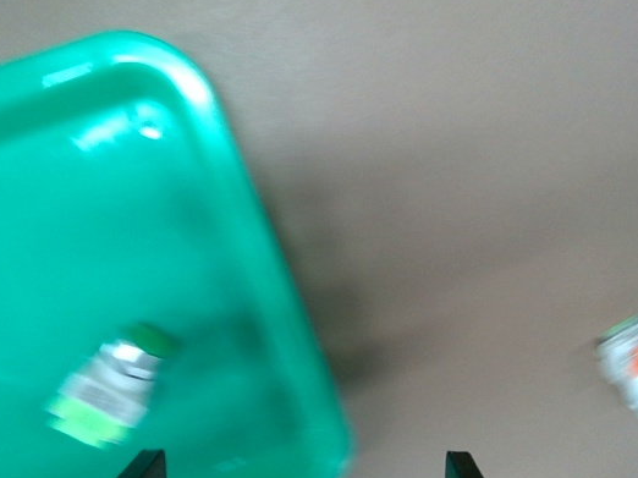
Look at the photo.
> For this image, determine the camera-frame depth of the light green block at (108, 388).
about 24.5 centimetres
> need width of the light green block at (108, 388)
about 3.9 centimetres
